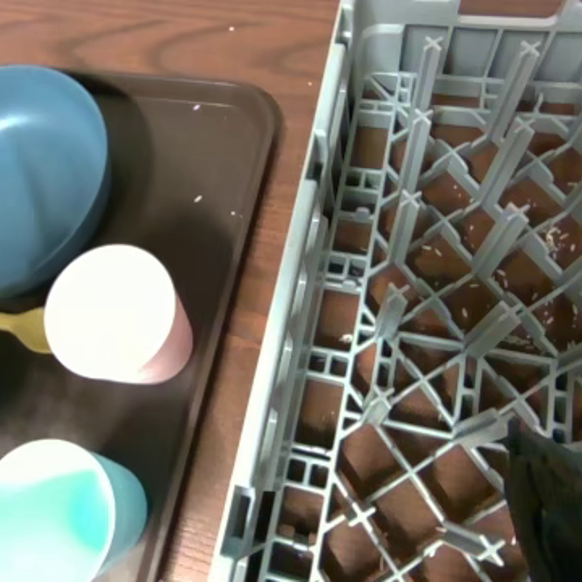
What three-part shift, in the hand's frame, reaches the grey rack at [552, 131] in cm?

Estimate: 21.6 centimetres to the right, 2.0 centimetres up and 30.2 centimetres forward.

how far in front of the tool tip is the black tray at [193, 128], along the approach
In cm, please.

37.1 centimetres in the pointing direction.

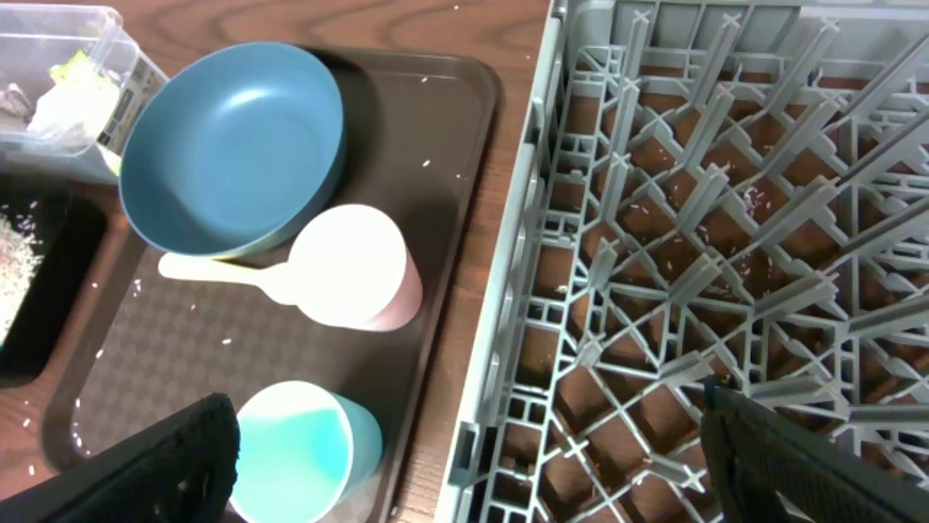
What three-part shift, in the hand's frame, reaches the black tray at [417, 121] in cm?

Estimate: 4.0 centimetres to the left, 1.0 centimetres up and 35.4 centimetres forward.

how far in front of the tool tip is the grey rack at [640, 211], along the approach
In cm, please.

25.7 centimetres in the pointing direction.

